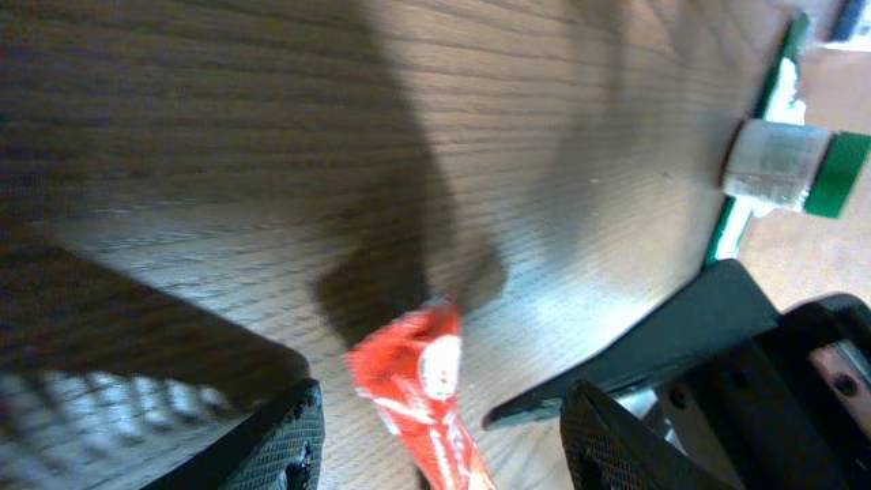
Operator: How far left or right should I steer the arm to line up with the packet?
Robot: 0.7 centimeters left.
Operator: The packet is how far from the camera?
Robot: 9.3 centimeters.
